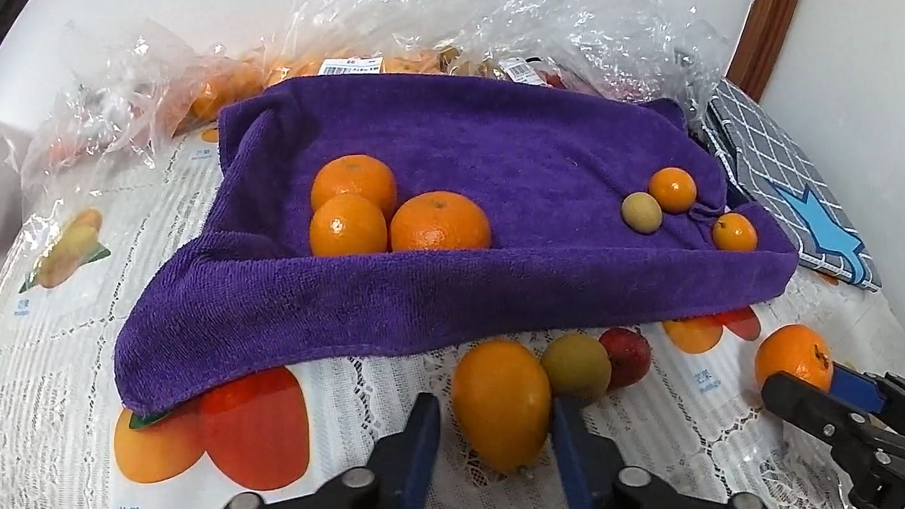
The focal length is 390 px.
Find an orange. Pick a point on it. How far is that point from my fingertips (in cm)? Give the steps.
Where the fingertips would meet: at (493, 406), depth ≈ 13.1 cm
Orange: at (439, 220), depth ≈ 14.6 cm
Ahead = object depth - fingertip depth = 14.6 - 13.1 = 1.5 cm
Right of the fingertips ≈ -2.1 cm
Down from the fingertips ≈ -6.7 cm
Straight-line distance = √(ahead² + right² + down²) = √(1.5² + (-2.1)² + (-6.7)²) = 7.2 cm
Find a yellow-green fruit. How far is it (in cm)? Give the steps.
Location: (575, 362)
Opposite edges: (564, 334), (591, 398)
Size in pixels = √((591 - 564)² + (398 - 334)²) = 69 px
Real size ≈ 2.4 cm
Distance from the camera = focal length × real size / size in pixels = 390 × 2.4 / 69 = 13.6 cm
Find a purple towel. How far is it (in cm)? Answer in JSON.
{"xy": [241, 302], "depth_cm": 10.5}
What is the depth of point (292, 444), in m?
0.110
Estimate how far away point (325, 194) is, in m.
0.154
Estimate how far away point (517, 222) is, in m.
0.203
